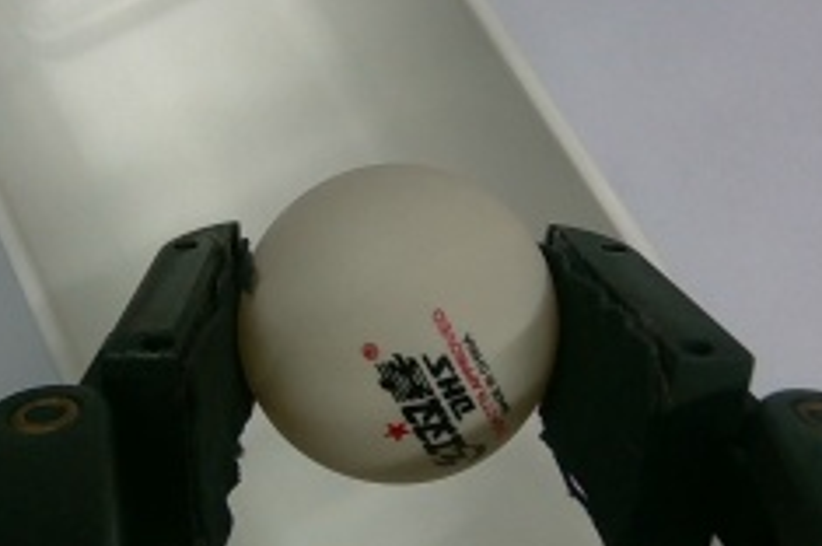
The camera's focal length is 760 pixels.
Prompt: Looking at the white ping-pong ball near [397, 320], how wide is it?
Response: 0.038 m

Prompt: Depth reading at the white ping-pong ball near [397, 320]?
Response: 0.086 m

